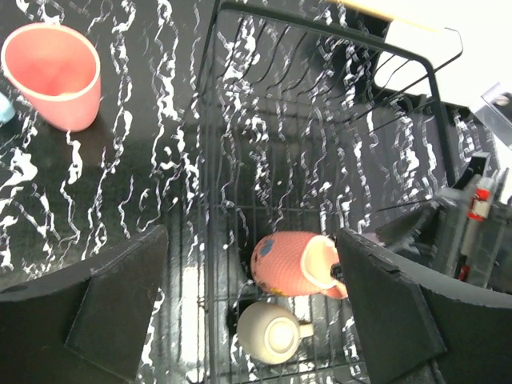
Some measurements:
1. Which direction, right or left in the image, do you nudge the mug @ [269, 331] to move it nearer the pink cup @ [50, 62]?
left
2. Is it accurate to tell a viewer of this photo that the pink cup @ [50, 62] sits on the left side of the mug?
yes
